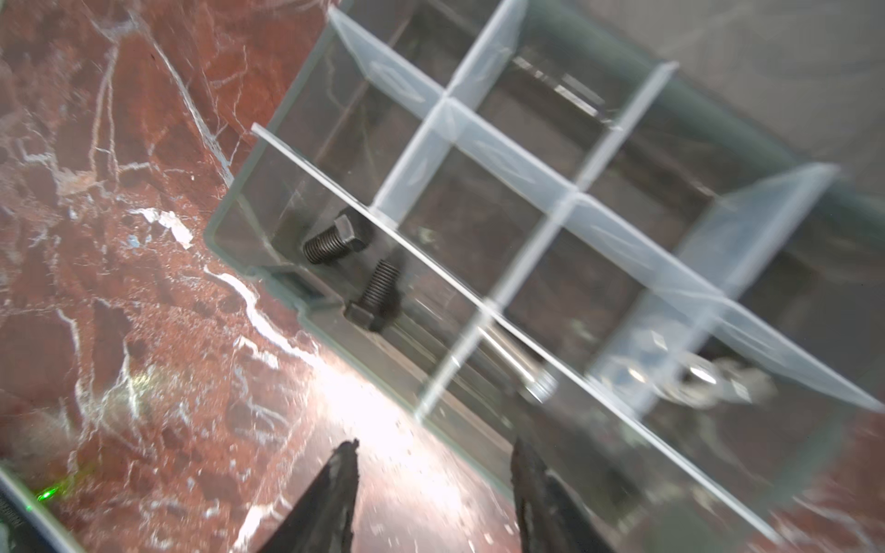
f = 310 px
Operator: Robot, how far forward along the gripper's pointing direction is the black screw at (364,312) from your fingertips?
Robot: 9.6 cm
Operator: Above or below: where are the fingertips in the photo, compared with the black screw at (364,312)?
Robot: below
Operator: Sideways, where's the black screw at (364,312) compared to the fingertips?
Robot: 3.8 cm to the left
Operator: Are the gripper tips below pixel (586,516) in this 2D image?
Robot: no
